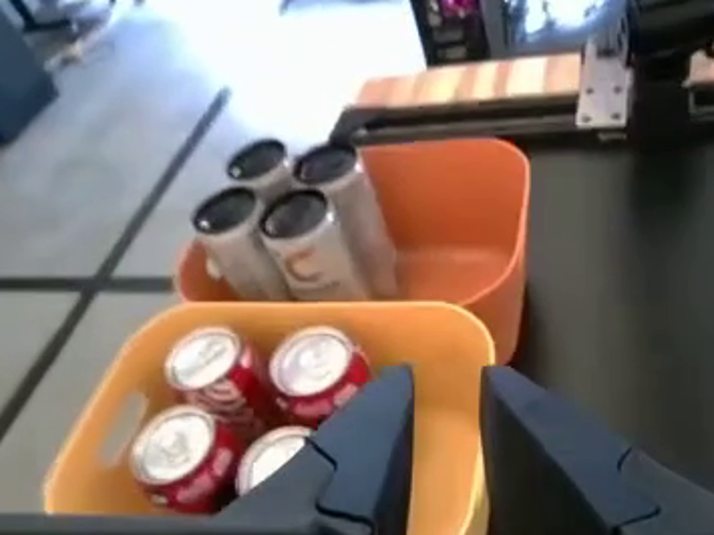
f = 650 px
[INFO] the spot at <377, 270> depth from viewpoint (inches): 21.4
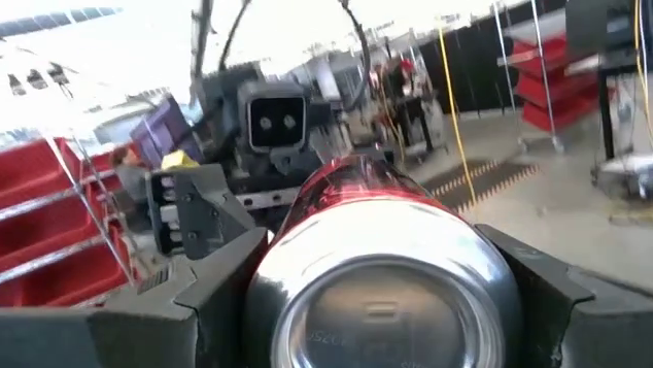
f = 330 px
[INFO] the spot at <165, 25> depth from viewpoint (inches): 148.2
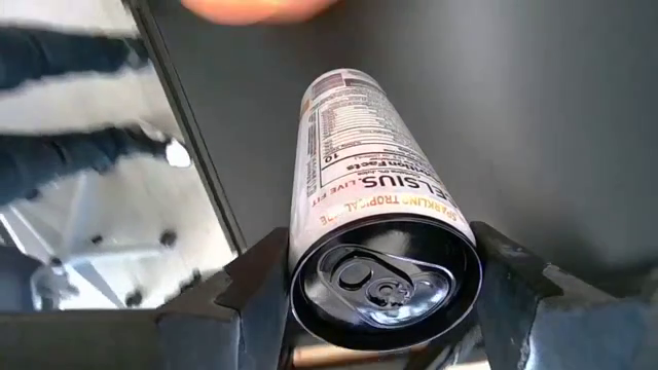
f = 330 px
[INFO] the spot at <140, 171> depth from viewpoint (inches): 53.5
